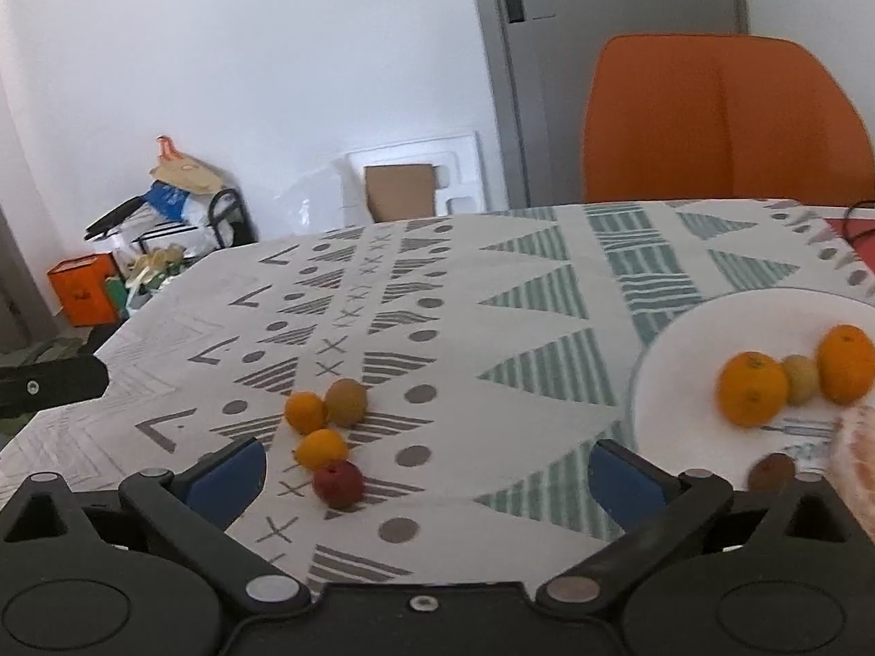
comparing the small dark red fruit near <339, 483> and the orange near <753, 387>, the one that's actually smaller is the small dark red fruit.
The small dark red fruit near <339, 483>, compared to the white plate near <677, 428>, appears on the left side in the image.
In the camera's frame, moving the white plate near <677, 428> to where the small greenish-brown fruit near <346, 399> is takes 15.9 cm left, 0.4 cm up and 7.8 cm forward.
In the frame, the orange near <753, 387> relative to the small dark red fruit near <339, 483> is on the right.
